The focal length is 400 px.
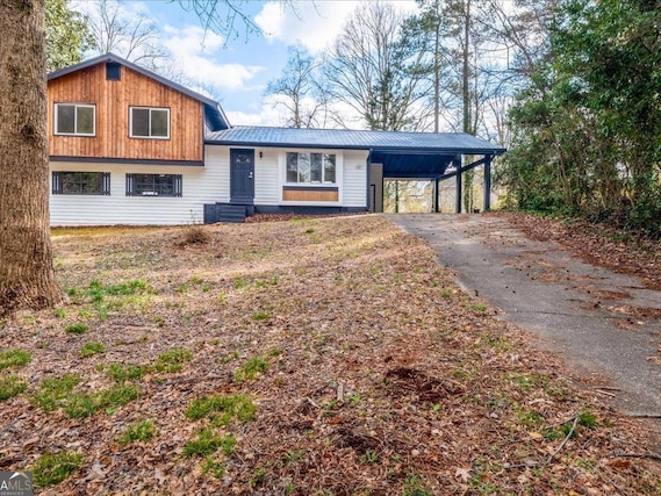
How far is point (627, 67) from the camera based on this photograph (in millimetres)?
7153

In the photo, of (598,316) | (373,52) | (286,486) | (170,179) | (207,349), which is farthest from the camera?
(373,52)

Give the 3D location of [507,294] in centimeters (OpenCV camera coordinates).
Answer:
(235, 62, 537)

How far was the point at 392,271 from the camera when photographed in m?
6.38

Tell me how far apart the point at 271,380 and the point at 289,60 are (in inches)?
1029

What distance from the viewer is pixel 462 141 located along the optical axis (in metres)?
17.2

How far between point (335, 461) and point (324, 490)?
197 mm

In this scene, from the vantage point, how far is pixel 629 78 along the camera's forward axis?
7177 mm

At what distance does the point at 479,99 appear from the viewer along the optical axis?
2183 centimetres

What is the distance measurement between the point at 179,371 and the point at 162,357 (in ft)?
1.11

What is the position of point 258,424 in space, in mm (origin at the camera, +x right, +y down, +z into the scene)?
(-459, 1123, 2566)

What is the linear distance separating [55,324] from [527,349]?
15.5 feet

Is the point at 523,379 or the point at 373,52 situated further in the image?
the point at 373,52

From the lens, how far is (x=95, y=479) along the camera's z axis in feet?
7.21

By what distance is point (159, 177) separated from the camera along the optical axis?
15505 millimetres

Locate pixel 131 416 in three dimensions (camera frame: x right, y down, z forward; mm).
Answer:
(-1361, 1154, 2761)

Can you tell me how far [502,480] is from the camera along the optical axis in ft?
6.67

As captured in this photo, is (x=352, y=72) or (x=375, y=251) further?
(x=352, y=72)

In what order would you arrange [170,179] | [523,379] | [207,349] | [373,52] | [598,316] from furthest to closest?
[373,52], [170,179], [598,316], [207,349], [523,379]

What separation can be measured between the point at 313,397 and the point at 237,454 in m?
0.67

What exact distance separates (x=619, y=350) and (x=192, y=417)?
3651 millimetres

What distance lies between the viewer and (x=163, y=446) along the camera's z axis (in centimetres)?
243

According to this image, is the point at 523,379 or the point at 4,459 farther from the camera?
the point at 523,379
